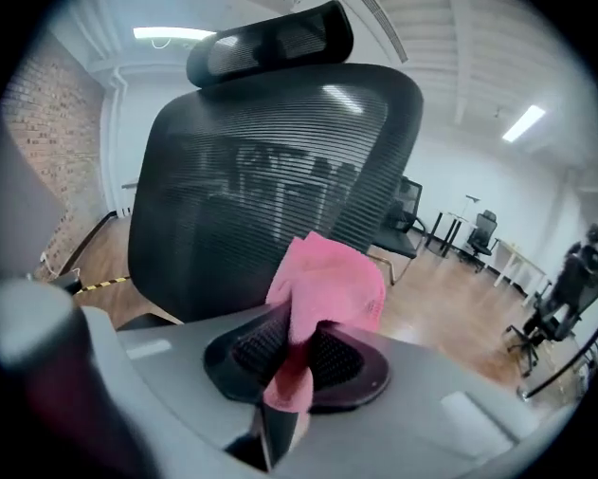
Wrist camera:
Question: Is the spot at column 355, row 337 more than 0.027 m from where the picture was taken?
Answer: Yes.

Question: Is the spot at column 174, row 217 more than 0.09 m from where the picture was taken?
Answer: Yes.

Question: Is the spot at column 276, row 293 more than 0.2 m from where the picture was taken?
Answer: No.

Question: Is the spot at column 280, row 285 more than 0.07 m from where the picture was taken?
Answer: Yes.

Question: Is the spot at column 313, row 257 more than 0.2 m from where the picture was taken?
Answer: No.

